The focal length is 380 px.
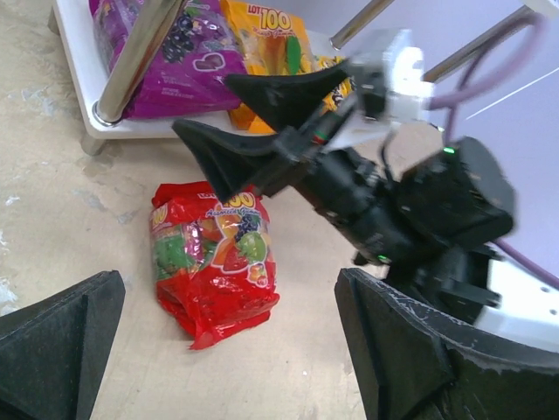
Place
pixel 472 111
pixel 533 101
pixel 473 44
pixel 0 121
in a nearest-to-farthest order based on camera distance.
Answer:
pixel 0 121 → pixel 473 44 → pixel 533 101 → pixel 472 111

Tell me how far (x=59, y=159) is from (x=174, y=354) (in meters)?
0.237

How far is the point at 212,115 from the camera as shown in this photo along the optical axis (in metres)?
0.446

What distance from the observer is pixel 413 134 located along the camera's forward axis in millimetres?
922

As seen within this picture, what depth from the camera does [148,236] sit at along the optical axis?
0.410 metres

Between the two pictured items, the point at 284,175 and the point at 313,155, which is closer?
the point at 313,155

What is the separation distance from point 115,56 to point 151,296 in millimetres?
242

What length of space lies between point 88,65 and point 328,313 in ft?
1.420

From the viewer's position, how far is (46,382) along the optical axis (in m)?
0.088

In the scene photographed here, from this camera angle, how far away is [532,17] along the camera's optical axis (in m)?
0.484

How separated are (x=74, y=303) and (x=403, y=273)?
0.255 m

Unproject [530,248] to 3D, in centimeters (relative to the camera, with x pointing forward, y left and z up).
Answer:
(83.3, -53.2, -8.3)

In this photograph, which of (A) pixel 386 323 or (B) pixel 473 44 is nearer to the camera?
(A) pixel 386 323

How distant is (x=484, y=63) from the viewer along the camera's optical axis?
0.869 meters

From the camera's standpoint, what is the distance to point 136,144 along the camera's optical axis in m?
0.442

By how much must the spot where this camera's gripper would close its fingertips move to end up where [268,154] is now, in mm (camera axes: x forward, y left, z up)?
(102, -11, 63)

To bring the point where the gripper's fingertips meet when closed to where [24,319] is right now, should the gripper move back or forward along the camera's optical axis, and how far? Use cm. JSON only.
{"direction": "back", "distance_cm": 6.0}

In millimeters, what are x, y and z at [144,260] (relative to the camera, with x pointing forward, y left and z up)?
(398, 148, -55)

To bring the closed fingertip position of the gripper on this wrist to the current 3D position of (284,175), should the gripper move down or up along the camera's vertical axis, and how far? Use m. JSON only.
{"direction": "up", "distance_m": 0.051}

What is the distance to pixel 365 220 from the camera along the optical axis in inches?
11.53

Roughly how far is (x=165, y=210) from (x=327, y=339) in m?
0.293

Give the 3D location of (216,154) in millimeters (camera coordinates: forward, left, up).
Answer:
(290, 50, 43)

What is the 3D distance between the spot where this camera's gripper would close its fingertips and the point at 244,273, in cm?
25.8

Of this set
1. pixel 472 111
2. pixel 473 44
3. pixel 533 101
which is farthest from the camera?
pixel 472 111

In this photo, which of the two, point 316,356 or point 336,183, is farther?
point 316,356

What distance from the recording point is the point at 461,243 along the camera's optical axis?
277 mm

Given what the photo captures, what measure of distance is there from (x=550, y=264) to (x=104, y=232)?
2.780ft
